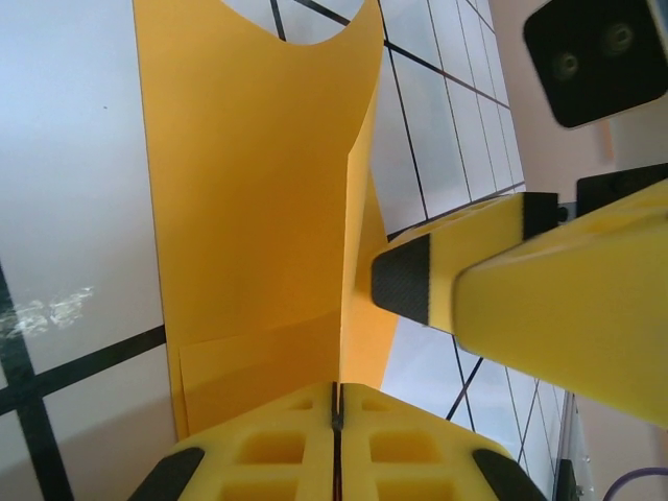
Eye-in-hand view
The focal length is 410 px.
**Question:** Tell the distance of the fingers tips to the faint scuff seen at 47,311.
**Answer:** The fingertips are 61 mm from the faint scuff seen at 47,311.

